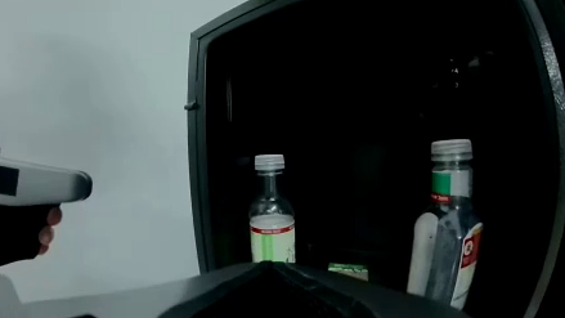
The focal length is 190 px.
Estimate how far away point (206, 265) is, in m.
0.227
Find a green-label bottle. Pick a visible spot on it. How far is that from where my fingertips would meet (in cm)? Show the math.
Where the fingertips would meet: pixel (262, 260), depth ≈ 10.7 cm
Green-label bottle: pixel (272, 214), depth ≈ 24.4 cm
Ahead = object depth − fingertip depth = 24.4 − 10.7 = 13.7 cm
Right of the fingertips ≈ 0.4 cm
Down from the fingertips ≈ 0.5 cm
Total distance = √(ahead² + right² + down²) = √(13.7² + 0.4² + 0.5²) = 13.7 cm
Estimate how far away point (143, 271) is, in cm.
44.9
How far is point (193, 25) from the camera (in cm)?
60.1
